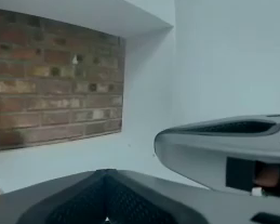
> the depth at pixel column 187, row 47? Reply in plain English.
In this image, the depth of pixel column 187, row 47 is roughly 55.1 centimetres.
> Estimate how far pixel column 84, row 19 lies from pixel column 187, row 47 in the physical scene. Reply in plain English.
A string stretched from pixel column 187, row 47 to pixel column 84, row 19 would measure 36.5 centimetres.
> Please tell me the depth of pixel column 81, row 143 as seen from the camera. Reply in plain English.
Measured from the camera, pixel column 81, row 143 is 58.2 centimetres away.
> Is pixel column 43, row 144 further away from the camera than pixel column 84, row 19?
Yep
